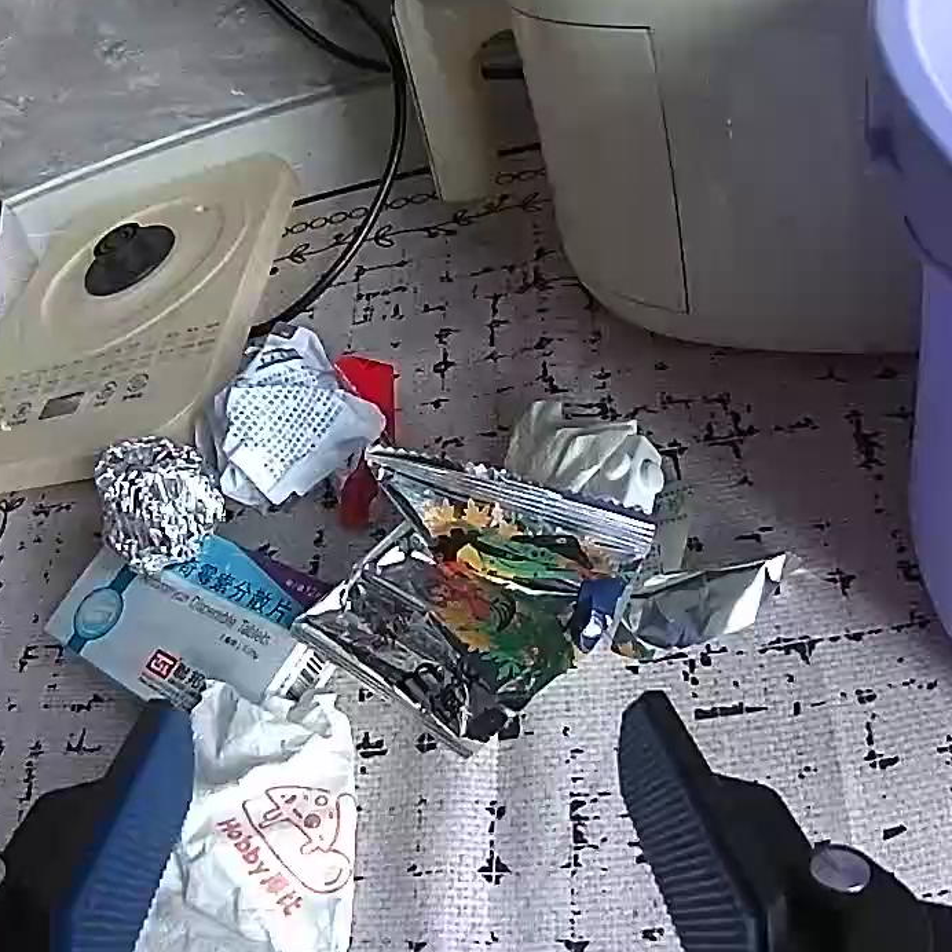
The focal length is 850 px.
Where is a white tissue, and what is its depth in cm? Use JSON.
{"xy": [589, 446], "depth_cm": 26.5}
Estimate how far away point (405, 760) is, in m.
0.25
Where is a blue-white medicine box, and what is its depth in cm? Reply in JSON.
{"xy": [180, 619], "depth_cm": 27.7}
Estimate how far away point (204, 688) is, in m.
0.25
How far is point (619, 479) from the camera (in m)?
0.26
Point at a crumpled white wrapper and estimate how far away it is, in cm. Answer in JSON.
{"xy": [256, 867], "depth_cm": 21.9}
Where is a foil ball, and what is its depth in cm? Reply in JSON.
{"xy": [158, 501], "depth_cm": 27.6}
